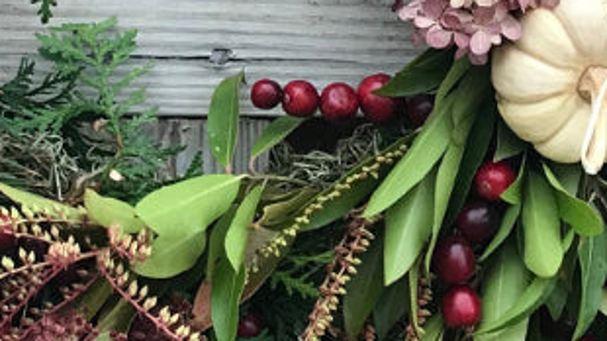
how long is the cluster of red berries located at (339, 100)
about 72 millimeters
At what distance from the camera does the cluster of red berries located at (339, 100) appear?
about 684 millimeters
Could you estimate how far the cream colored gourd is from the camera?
about 652 millimeters
